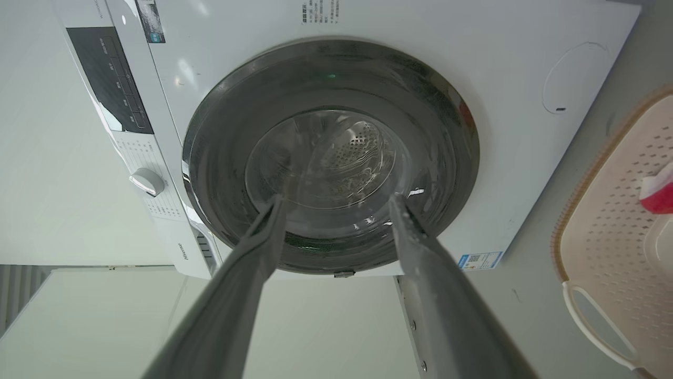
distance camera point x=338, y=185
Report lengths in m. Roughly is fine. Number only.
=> 0.55
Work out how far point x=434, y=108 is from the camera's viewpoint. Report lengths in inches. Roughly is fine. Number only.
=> 14
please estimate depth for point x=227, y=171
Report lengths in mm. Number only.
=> 418
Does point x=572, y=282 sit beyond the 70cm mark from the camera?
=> no
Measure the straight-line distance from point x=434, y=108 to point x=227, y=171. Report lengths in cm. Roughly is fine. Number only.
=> 33
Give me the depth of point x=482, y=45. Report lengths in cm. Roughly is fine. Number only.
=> 37
